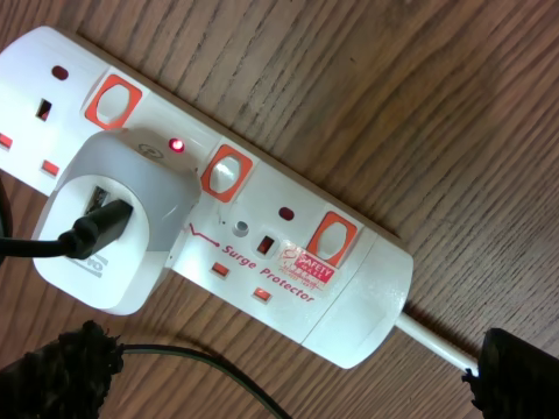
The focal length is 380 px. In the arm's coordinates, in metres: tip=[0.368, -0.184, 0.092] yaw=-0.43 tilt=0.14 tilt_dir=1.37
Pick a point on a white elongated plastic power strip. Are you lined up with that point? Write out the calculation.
White elongated plastic power strip: at (220, 221)
Where the gripper would land: (304, 240)
Offset right in the picture: about -0.036 m
Offset up in the picture: about 0.007 m
Picture right, in the arm's axes = (cos(yaw), sin(yaw)) = (cos(-0.43), sin(-0.43)) = (0.909, -0.417)
Picture up, in the arm's axes = (-sin(yaw), cos(yaw)) = (0.417, 0.909)
Move = offset right * picture right + offset up * picture up = -0.036 * (0.909, -0.417) + 0.007 * (0.417, 0.909) = (-0.030, 0.021) m
Goal = tip + move = (0.368, -0.184) + (-0.030, 0.021) = (0.338, -0.163) m
Length of the move = sqrt((-0.030)^2 + 0.021^2) = 0.037 m
Lined up (within 0.02 m)? 0.037 >= 0.02, so no
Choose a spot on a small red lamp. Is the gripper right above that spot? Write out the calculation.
Small red lamp: at (178, 146)
Where the gripper would land: (304, 240)
Offset right in the picture: about -0.052 m
Offset up in the picture: about 0.040 m
Picture right, in the arm's axes = (cos(yaw), sin(yaw)) = (cos(-0.43), sin(-0.43)) = (0.909, -0.417)
Picture up, in the arm's axes = (-sin(yaw), cos(yaw)) = (0.417, 0.909)
Move = offset right * picture right + offset up * picture up = -0.052 * (0.909, -0.417) + 0.040 * (0.417, 0.909) = (-0.031, 0.058) m
Goal = tip + move = (0.368, -0.184) + (-0.031, 0.058) = (0.337, -0.126) m
Length of the move = sqrt((-0.031)^2 + 0.058^2) = 0.066 m
Lined up (within 0.02 m)? 0.066 >= 0.02, so no
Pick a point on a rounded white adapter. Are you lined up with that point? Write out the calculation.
Rounded white adapter: at (127, 276)
Where the gripper would land: (304, 240)
Offset right in the picture: about -0.064 m
Offset up in the picture: about -0.003 m
Picture right, in the arm's axes = (cos(yaw), sin(yaw)) = (cos(-0.43), sin(-0.43)) = (0.909, -0.417)
Picture up, in the arm's axes = (-sin(yaw), cos(yaw)) = (0.417, 0.909)
Move = offset right * picture right + offset up * picture up = -0.064 * (0.909, -0.417) + (-0.003) * (0.417, 0.909) = (-0.059, 0.024) m
Goal = tip + move = (0.368, -0.184) + (-0.059, 0.024) = (0.309, -0.160) m
Length of the move = sqrt((-0.059)^2 + 0.024^2) = 0.064 m
Lined up (within 0.02 m)? 0.064 >= 0.02, so no
